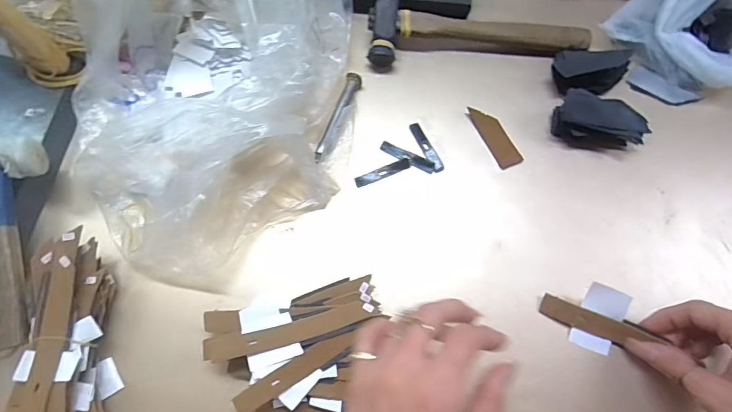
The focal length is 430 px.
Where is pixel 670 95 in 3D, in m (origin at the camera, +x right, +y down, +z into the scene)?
(0.294, -0.107, 0.416)

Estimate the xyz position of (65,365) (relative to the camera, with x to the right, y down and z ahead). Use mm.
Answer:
(-212, 112, 303)

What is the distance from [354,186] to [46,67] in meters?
0.29

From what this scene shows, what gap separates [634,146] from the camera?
0.40 meters

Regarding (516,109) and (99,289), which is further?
(516,109)

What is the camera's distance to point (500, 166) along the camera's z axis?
1.294 feet

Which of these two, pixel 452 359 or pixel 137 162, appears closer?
pixel 452 359

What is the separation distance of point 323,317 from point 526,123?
26.3 cm

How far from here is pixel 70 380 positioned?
29.9 centimetres

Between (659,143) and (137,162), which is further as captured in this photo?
(659,143)

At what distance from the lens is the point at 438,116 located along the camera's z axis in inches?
16.50

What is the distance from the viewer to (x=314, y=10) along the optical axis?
374mm

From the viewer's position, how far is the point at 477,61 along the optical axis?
44.0cm

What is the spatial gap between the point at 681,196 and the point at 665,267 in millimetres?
71

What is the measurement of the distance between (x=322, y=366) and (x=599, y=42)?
40.3cm

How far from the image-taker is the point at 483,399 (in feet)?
0.78

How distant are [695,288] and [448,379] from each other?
0.877 feet

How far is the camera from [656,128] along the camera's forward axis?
402mm

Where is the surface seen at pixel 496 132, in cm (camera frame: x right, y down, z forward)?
(12.3, -6.9, 40.6)

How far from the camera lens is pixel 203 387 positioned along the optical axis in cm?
33.0

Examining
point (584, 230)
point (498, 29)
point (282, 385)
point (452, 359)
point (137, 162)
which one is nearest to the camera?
point (452, 359)

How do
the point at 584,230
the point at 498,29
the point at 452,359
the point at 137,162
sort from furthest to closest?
1. the point at 498,29
2. the point at 584,230
3. the point at 137,162
4. the point at 452,359

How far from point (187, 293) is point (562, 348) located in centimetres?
30.4
